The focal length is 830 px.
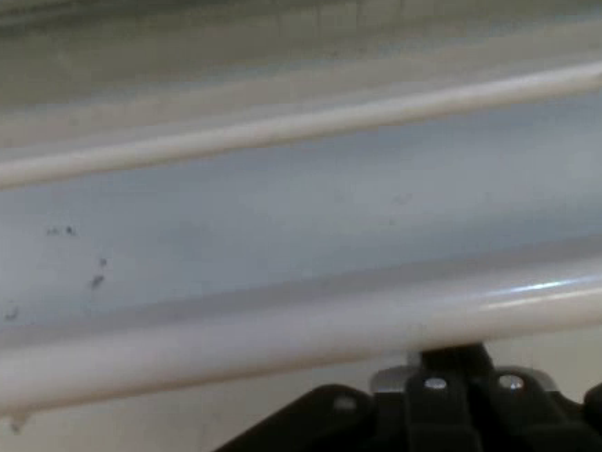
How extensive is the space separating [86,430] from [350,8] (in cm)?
22.6

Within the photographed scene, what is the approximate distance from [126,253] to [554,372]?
174 millimetres

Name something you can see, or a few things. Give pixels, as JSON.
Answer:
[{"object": "white handle bar", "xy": [193, 347]}, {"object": "door glass", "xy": [304, 202]}]

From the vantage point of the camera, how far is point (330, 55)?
0.402m

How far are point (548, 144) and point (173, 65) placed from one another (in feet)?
0.591

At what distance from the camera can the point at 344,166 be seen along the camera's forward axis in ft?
1.184

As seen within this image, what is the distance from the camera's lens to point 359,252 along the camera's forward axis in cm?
33.5

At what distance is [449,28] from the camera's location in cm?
39.9

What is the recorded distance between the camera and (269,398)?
0.305 metres

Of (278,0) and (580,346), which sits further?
(278,0)

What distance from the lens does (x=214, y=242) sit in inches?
13.63

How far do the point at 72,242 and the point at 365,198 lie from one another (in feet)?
0.412

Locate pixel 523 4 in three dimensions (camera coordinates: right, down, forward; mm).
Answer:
(106, -105, 399)

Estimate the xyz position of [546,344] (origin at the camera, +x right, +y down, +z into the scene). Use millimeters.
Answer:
(88, 43, 304)

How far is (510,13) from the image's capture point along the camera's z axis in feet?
1.310

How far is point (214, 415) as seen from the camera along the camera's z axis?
30.4 cm

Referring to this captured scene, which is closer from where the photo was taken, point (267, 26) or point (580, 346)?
point (580, 346)
